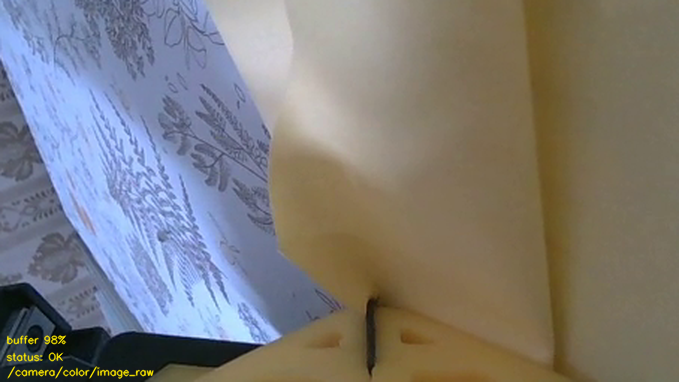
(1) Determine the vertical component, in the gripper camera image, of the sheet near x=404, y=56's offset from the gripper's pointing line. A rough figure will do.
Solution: Up: 5 cm
